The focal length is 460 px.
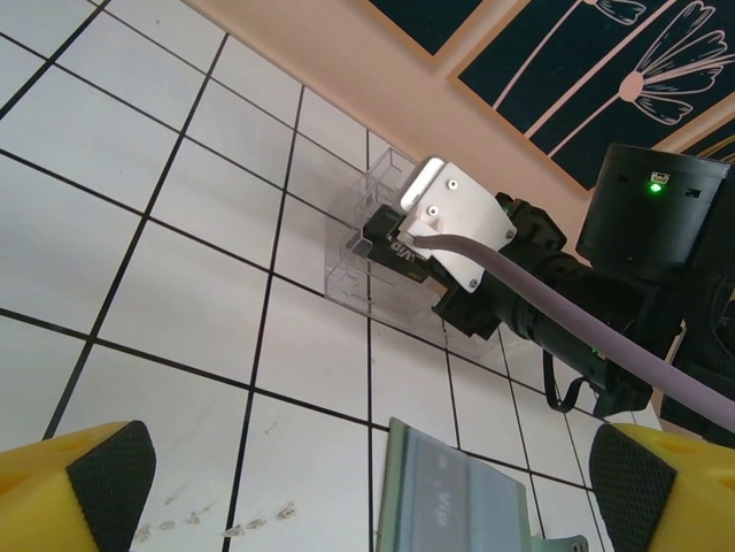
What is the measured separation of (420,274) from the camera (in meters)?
0.427

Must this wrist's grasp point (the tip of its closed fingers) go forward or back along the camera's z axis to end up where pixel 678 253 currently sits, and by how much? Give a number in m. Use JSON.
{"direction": "forward", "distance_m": 0.118}

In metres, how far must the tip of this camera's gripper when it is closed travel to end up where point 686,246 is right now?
0.196

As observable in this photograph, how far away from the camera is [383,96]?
0.599m

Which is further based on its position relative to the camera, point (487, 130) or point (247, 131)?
point (487, 130)

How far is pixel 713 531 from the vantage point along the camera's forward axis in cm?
6.3

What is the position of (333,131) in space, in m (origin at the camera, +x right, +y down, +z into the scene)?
(-0.038, -0.174, 0.538)

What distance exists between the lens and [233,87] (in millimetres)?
456

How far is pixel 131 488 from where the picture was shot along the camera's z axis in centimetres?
8.7

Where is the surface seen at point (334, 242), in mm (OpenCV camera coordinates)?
(-29, -35, 434)

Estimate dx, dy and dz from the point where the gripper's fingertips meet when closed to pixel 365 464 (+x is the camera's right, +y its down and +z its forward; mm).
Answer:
(-1, 98, 231)

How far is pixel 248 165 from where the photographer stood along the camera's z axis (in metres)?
0.411

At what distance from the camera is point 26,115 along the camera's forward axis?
0.972ft

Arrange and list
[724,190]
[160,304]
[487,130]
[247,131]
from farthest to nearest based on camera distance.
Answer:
[487,130]
[247,131]
[160,304]
[724,190]

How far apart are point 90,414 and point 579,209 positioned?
0.750 m

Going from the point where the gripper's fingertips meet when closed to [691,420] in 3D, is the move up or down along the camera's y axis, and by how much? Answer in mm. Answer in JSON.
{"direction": "down", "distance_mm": 31}

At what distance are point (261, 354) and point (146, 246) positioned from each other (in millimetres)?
106

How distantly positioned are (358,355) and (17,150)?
27.3 centimetres

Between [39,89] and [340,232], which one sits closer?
[39,89]

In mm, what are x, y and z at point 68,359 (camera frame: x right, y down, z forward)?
(-157, 43, 238)

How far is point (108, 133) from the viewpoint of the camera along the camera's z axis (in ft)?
1.083

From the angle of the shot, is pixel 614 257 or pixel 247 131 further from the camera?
pixel 247 131

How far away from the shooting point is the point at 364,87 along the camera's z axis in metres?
0.590

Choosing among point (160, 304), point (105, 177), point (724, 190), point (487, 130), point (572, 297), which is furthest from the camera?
point (487, 130)

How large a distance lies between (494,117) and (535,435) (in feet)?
1.364

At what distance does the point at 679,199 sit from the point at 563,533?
35.5cm

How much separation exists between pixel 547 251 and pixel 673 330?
91 mm
